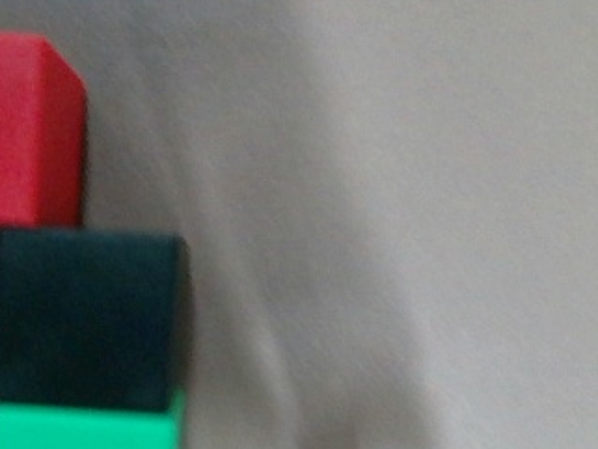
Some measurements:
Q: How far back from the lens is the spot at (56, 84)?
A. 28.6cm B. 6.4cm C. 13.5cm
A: C.
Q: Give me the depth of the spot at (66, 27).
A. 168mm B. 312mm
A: A.
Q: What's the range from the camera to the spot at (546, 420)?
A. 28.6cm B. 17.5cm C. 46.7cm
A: B.
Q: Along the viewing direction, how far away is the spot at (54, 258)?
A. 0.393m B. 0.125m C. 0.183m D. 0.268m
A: B.
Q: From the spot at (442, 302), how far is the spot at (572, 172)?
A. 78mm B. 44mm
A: B.
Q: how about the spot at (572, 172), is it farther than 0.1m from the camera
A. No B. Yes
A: B.
